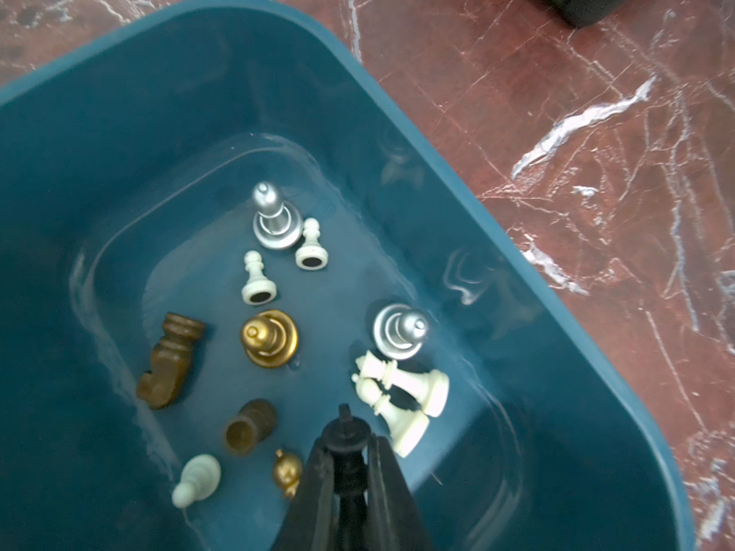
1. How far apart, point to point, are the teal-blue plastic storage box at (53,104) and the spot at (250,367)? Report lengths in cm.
12.0 centimetres
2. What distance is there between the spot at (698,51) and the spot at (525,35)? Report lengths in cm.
12.6 centimetres
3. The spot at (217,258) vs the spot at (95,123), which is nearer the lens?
The spot at (95,123)
